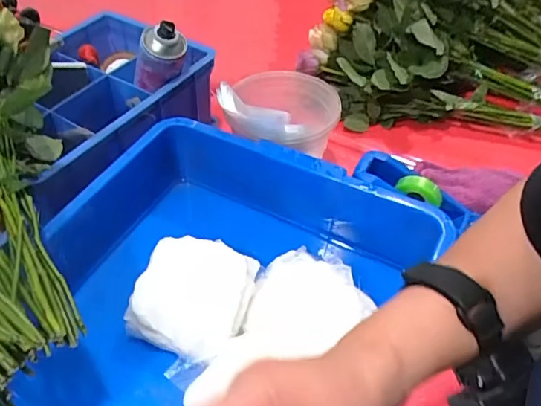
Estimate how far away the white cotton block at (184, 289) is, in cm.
57.0
